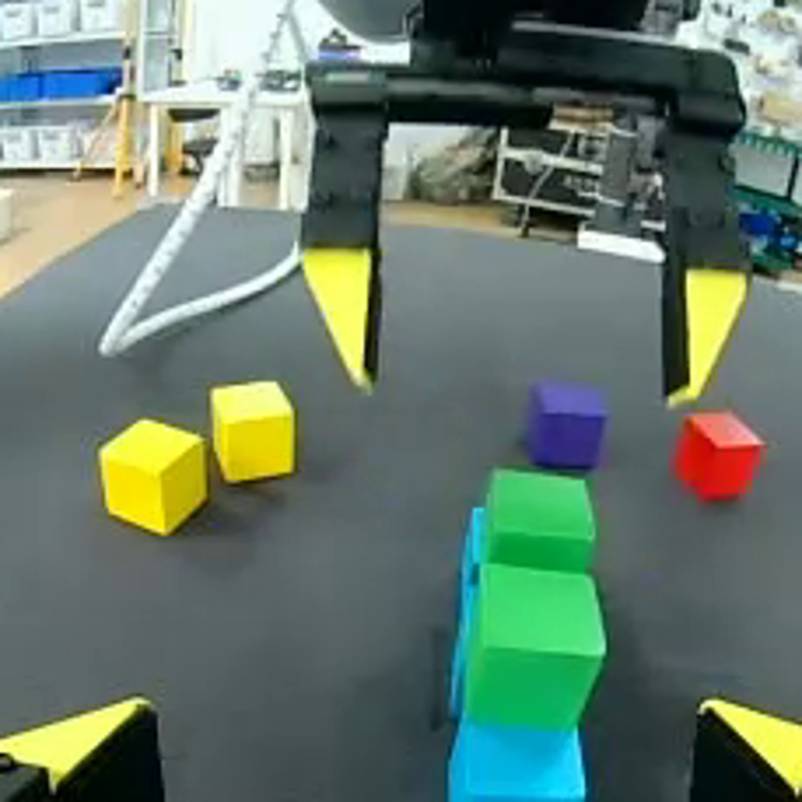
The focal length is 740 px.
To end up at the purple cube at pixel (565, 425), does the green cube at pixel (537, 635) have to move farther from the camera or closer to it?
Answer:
farther
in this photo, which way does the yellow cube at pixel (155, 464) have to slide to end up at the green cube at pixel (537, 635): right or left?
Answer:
right
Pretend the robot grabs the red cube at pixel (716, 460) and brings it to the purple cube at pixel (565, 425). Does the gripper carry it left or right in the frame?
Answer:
left
